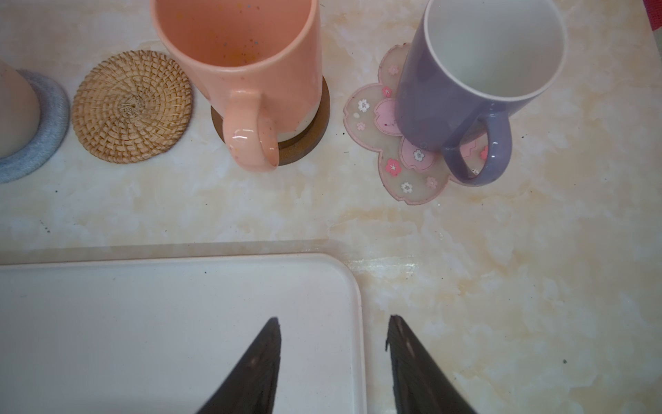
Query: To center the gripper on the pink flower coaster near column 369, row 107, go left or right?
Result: Right
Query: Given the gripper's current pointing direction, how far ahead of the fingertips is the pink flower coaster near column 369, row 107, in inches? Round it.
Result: About 7 inches
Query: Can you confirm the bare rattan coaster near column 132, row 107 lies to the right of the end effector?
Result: No
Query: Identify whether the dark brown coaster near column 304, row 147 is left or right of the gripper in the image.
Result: Left
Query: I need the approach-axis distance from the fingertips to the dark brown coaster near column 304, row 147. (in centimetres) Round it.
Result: About 14 centimetres
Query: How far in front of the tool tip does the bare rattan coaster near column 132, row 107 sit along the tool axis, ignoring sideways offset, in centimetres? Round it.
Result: About 17 centimetres
